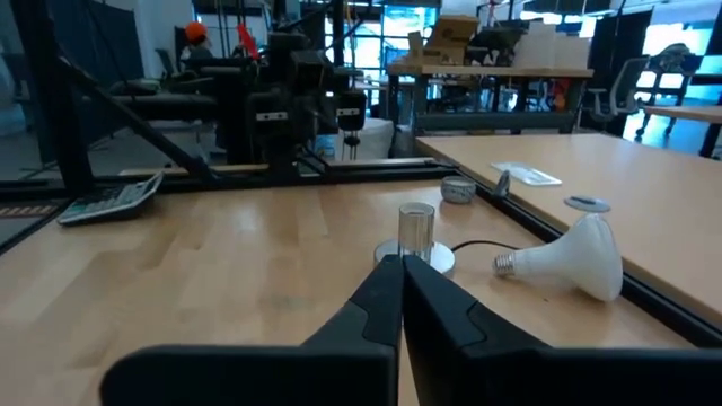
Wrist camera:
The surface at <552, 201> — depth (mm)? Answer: 664
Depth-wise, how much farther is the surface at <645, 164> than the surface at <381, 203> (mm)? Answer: 271
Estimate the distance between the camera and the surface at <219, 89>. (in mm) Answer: 1064
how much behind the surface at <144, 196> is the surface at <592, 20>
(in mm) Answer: 3842
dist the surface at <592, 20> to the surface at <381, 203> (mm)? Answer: 5176
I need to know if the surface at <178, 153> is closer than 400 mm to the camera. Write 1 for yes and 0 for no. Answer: 0
